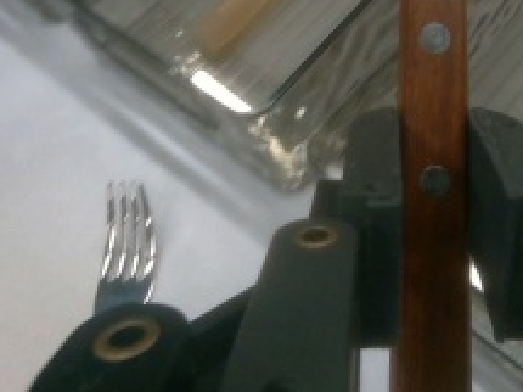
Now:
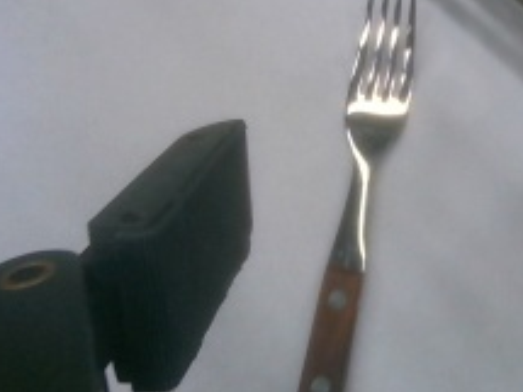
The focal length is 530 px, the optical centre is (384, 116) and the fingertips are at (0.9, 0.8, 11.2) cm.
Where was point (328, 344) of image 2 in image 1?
out of view
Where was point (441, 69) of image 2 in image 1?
[184, 243]
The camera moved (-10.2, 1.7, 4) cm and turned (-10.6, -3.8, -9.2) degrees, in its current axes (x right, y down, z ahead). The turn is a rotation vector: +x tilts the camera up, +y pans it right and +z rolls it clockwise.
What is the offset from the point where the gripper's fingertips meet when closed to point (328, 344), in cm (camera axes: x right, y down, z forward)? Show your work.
Same point in image 1: out of view, so can't triangulate
Depth by eye ~ 17.3 cm
Right of the camera = (x - centre x) * depth / focal length = (328 - 384) * 17.3 / 530 = -1.8 cm
Down from the camera = (y - centre y) * depth / focal length = (344 - 116) * 17.3 / 530 = 7.4 cm
From the fingertips = (right, down, depth) - fingertips = (-1.8, 7.4, 17.3) - (0.9, 0.8, 11.2) = (-2.7, 6.6, 6.1) cm
Between the fingers? no
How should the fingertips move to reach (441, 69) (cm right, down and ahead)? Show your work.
Same point in image 1: (184, 243)
Lens distortion: small
With the camera's turn undone = (184, 243) rotated by (10.6, 3.8, 9.2) degrees = (218, 112)
Shift in x = 218 - 441 = -223 px
Pixels from centre = 218 - 384 = -166 px
Depth = (focal length * move right - pixels from centre * move ahead) / shift = (530 * (-10.2) - (-166) * 4) / (-223) = (-5406 - (-664)) / (-223) = -4742 / (-223) = 21.3 cm
Right of the camera = (x - centre x) * depth / focal length = (441 - 384) * 21.3 / 530 = 2.3 cm
Down from the camera = (y - centre y) * depth / focal length = (69 - 116) * 21.3 / 530 = -1.9 cm
From the fingertips = (right, down, depth) - fingertips = (2.3, -1.9, 21.3) - (0.9, 0.8, 11.2) = (1.4, -2.7, 10.1) cm
Between the fingers? no
